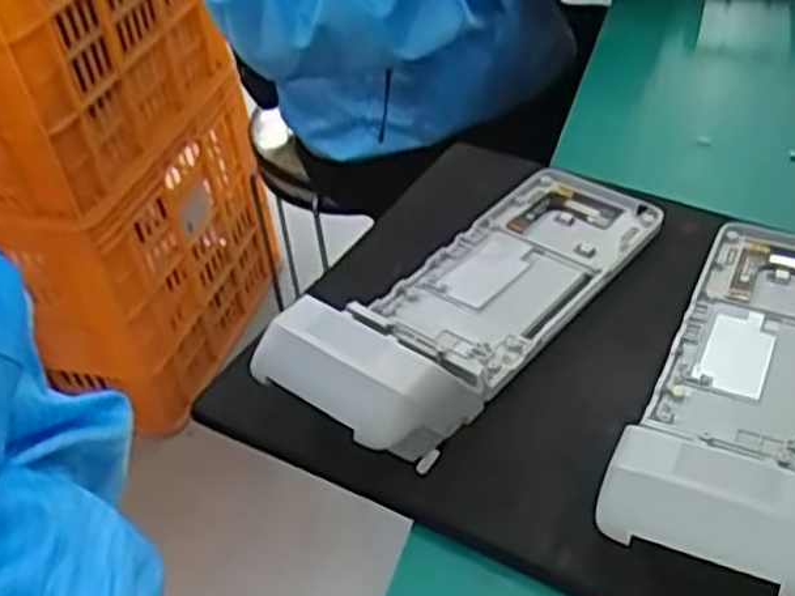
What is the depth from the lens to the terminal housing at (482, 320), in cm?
42.4
